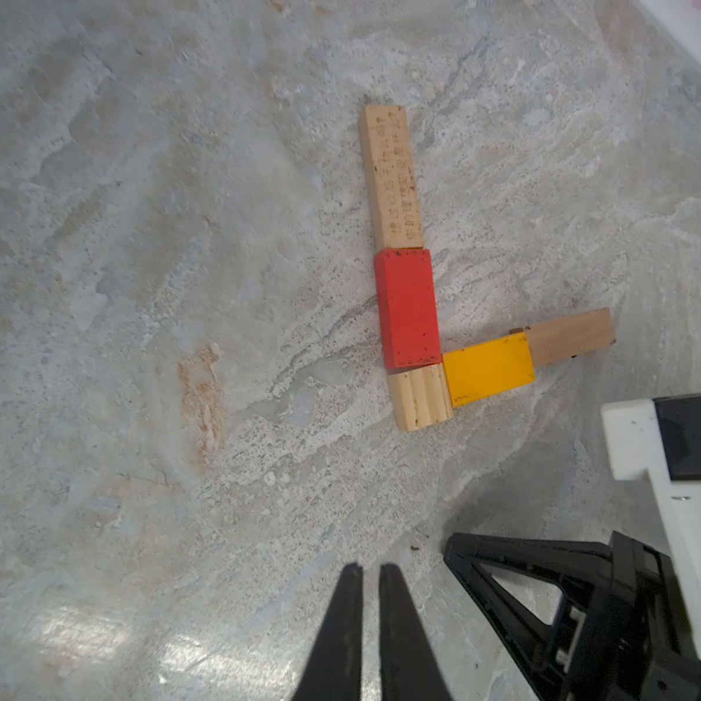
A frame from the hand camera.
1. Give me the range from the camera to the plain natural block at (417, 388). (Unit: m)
About 0.213 m.
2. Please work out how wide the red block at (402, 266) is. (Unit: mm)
32 mm or so.
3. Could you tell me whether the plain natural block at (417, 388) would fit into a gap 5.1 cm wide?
Yes.
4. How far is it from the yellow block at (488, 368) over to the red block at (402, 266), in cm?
It's about 7.5 cm.
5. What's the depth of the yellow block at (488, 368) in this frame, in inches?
I'd say 9.0 in.
